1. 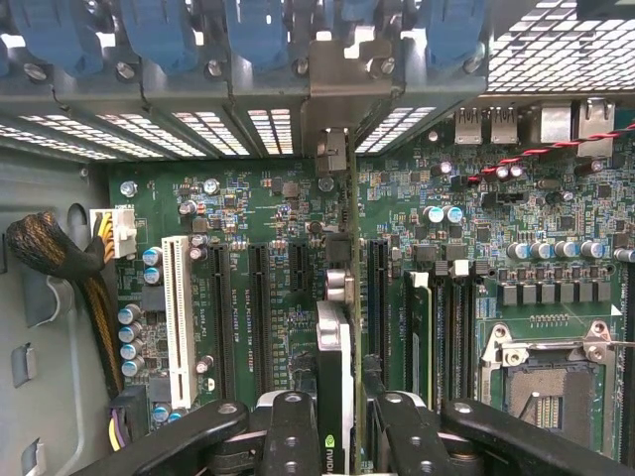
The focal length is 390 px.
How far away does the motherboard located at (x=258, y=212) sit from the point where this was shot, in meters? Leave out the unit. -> 0.202
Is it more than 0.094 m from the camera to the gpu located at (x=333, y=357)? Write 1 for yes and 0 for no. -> 1
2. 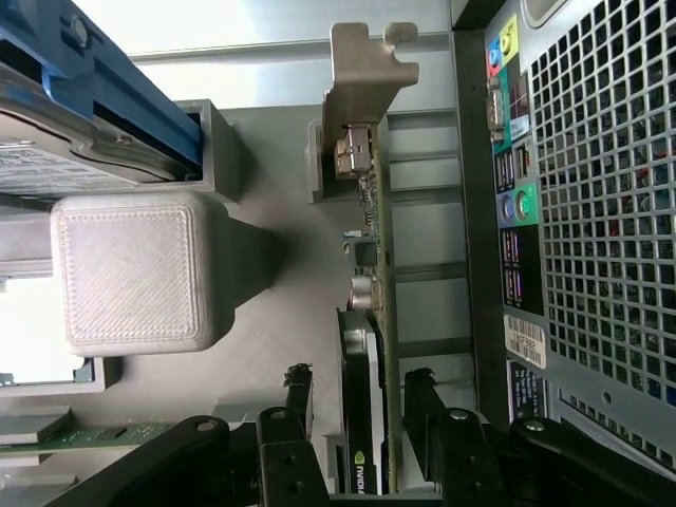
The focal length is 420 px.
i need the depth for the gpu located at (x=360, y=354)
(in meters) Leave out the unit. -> 0.137
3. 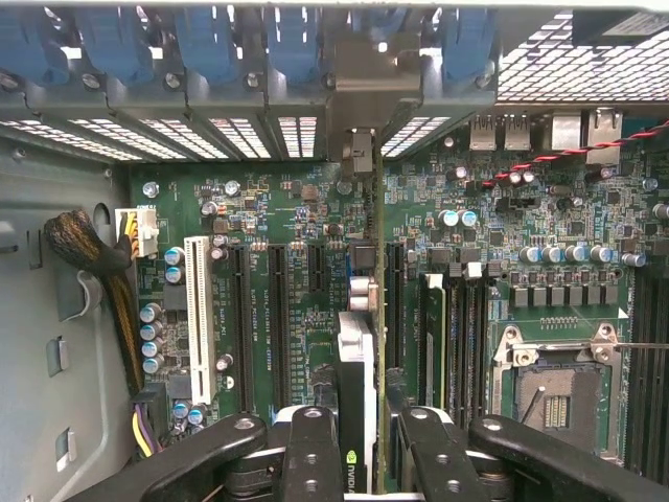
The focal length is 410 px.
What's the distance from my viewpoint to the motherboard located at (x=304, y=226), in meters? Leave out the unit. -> 0.219
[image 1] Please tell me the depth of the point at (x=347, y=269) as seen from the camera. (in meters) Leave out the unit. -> 0.143
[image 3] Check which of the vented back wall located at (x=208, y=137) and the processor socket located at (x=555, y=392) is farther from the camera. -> processor socket
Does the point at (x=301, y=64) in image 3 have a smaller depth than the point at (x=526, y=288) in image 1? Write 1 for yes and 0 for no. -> 1
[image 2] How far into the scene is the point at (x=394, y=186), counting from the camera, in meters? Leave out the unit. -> 0.216
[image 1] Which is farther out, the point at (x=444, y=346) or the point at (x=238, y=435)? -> point at (x=444, y=346)
